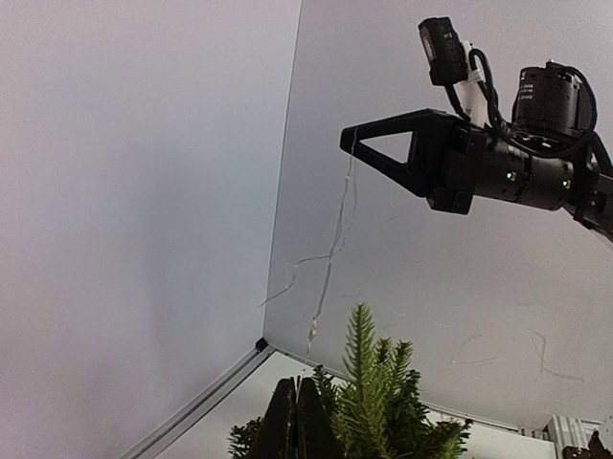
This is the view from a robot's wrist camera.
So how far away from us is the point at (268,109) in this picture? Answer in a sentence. The distance from the camera to the point at (268,109) is 23.1 inches.
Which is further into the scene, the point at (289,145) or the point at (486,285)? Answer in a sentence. Out of the point at (289,145) and the point at (486,285), the one further from the camera is the point at (289,145).
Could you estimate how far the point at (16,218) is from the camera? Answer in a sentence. Seen from the camera, the point at (16,218) lies at a depth of 9.3 inches.
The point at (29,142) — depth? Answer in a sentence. The z-distance from the camera to the point at (29,142) is 9.1 inches.
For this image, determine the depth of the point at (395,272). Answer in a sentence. The distance between the lens and the point at (395,272) is 24.1 inches.
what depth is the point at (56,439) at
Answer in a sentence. The point at (56,439) has a depth from the camera of 11.4 inches.
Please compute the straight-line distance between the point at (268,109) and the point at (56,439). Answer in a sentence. A straight line from the point at (268,109) to the point at (56,439) would be 25.5 inches long.
